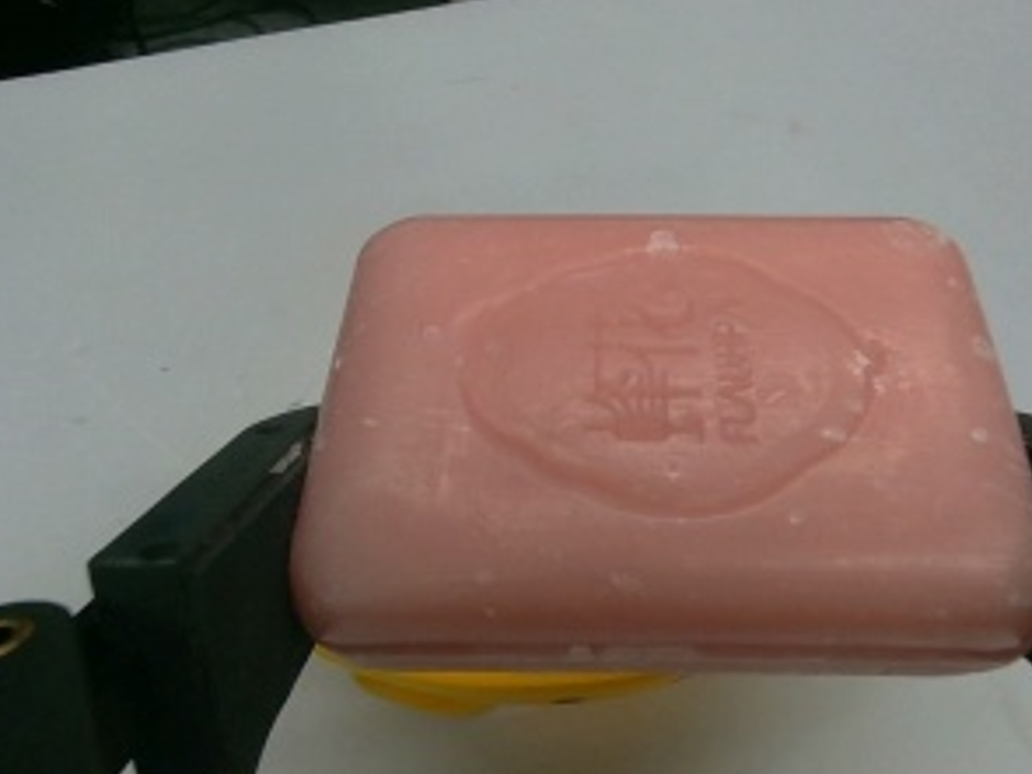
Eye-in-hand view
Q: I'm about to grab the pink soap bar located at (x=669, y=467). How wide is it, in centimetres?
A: Best guess: 5.0 cm.
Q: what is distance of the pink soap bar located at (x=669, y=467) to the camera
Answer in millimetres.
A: 74 mm from the camera.
